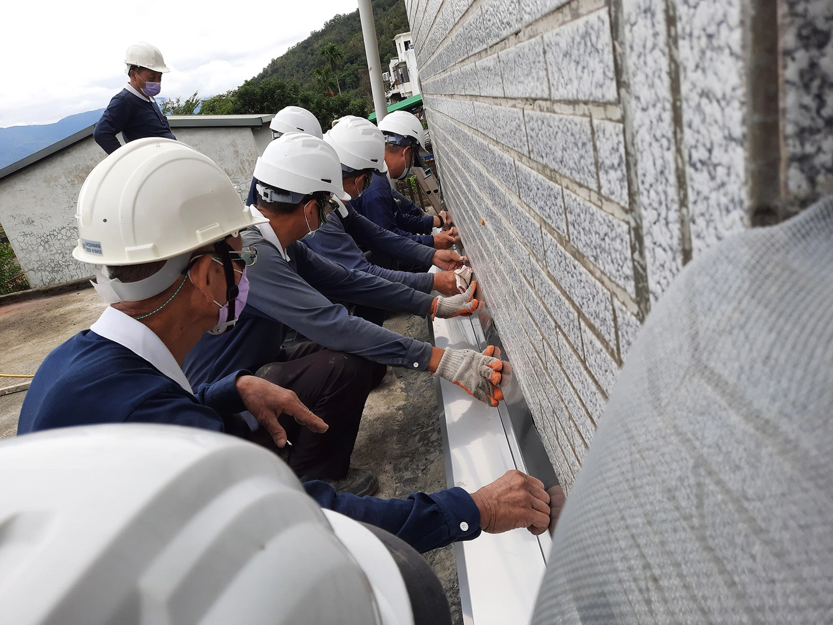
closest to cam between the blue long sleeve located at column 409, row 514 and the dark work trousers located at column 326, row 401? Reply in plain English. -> The blue long sleeve, by the look of it.
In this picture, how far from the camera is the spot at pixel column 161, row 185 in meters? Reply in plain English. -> I'd say 1.29 m.
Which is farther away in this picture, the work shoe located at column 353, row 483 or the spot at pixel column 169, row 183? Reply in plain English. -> The work shoe located at column 353, row 483 is further.
